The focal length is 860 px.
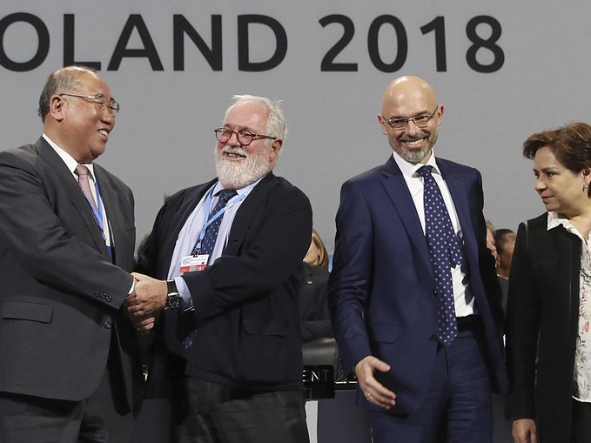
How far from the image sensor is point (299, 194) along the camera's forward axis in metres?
2.75

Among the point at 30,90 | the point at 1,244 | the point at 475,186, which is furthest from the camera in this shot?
the point at 30,90

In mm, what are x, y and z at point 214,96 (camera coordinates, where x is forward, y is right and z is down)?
(6663, -631, -977)

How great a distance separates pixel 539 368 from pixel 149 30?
4770 millimetres

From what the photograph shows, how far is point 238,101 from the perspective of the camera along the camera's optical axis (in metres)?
2.90

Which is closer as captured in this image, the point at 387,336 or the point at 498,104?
the point at 387,336

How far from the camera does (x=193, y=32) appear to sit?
21.7ft

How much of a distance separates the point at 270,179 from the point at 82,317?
0.79 meters

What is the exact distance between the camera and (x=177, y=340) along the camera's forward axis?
2588 mm

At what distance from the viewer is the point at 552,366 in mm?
2626

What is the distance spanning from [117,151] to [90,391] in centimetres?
450

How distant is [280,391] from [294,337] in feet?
0.55

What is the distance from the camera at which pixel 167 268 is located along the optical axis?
2708mm

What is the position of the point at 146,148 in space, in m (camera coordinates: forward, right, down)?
(6.62, -1.16, -0.57)

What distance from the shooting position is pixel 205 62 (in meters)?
6.65

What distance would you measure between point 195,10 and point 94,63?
0.88 m

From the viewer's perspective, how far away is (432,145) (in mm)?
2773

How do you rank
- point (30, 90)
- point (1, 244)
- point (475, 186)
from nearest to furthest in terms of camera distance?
point (1, 244)
point (475, 186)
point (30, 90)

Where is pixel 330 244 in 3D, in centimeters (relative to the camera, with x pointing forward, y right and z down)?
(658, 27, 18)

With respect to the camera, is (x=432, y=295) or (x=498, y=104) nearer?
(x=432, y=295)

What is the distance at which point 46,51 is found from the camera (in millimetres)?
6559

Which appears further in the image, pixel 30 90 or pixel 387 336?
pixel 30 90

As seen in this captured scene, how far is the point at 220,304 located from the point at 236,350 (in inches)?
5.6
